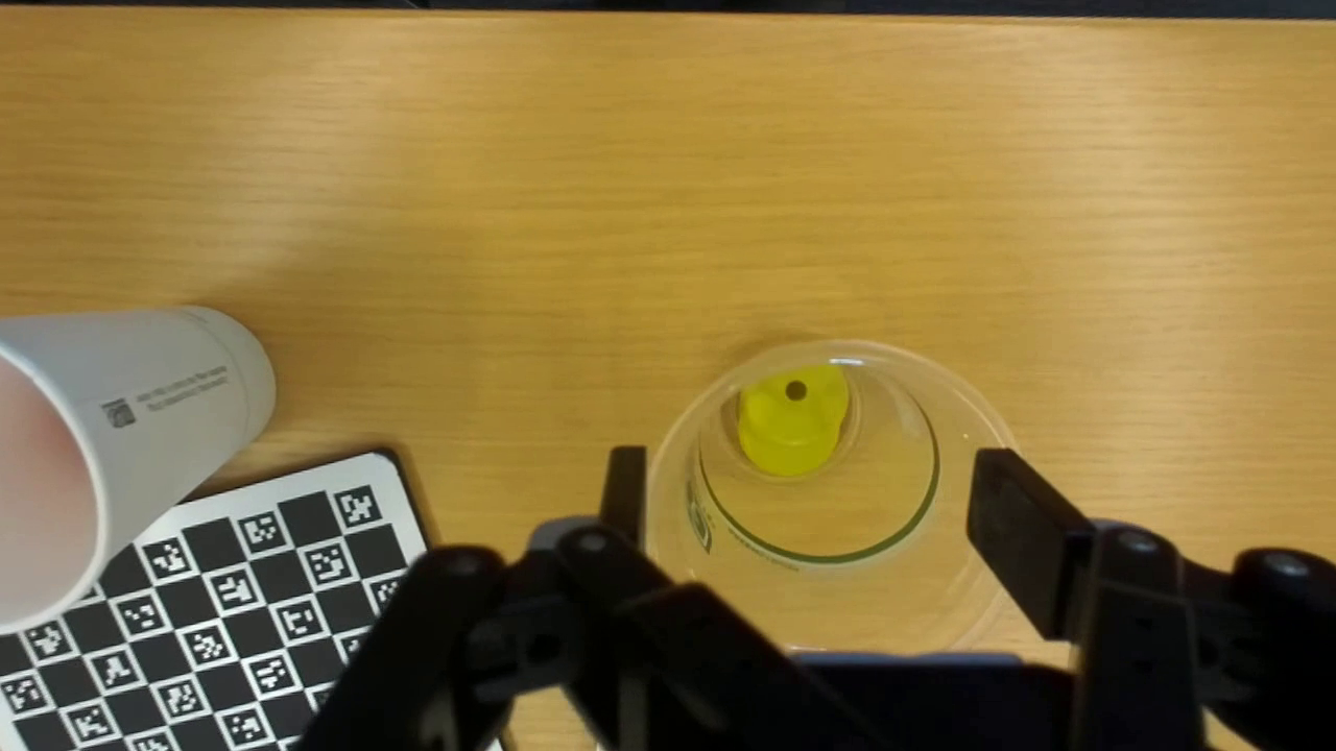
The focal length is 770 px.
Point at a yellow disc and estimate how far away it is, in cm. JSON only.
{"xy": [790, 405], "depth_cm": 27.9}
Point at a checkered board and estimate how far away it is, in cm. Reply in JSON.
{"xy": [192, 658], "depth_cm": 31.2}
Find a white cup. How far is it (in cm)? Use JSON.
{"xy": [137, 389], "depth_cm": 21.6}
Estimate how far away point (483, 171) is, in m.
0.271
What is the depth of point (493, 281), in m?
0.281
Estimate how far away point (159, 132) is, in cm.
27.3
